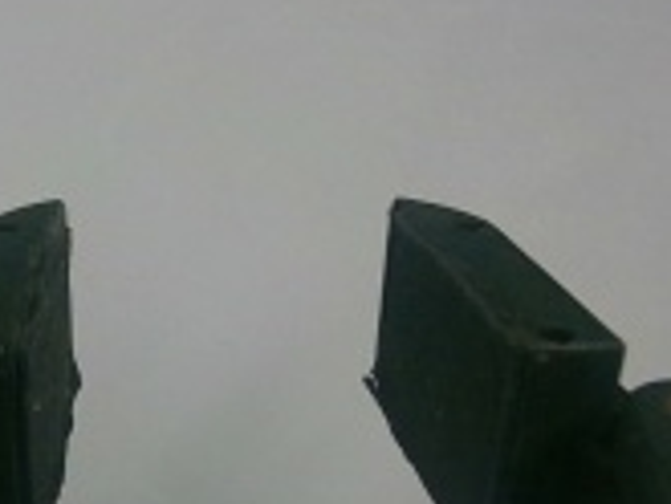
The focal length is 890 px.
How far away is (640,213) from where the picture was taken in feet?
0.85

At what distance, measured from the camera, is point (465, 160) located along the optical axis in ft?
0.87

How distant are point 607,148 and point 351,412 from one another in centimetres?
13.4

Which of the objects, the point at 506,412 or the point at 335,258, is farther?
the point at 335,258

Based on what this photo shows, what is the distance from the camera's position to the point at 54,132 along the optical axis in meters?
0.24

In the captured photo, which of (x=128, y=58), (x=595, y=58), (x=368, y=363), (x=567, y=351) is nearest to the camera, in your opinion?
(x=567, y=351)

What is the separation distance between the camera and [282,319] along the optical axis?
206 mm

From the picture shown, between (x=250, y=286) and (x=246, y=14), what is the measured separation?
12.9cm

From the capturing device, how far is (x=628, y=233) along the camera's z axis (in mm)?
252

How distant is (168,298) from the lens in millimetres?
203

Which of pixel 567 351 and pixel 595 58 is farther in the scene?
pixel 595 58

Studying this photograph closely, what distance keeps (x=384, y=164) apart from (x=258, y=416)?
0.10 m

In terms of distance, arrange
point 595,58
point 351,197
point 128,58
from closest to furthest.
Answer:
point 351,197
point 128,58
point 595,58

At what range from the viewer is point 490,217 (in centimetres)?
24.7

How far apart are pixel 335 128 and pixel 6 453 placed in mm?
198

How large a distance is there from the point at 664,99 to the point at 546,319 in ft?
0.79

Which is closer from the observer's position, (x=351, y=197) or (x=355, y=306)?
(x=355, y=306)

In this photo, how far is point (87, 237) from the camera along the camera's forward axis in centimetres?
21.3

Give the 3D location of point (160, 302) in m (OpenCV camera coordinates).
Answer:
(-0.041, 0.012, 0.202)

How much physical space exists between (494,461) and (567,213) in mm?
178

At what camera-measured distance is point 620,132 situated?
0.949ft

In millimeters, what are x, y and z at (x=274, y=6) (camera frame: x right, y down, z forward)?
(-22, -84, 312)

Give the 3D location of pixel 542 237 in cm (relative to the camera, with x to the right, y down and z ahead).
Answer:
(5.2, -0.3, 24.4)
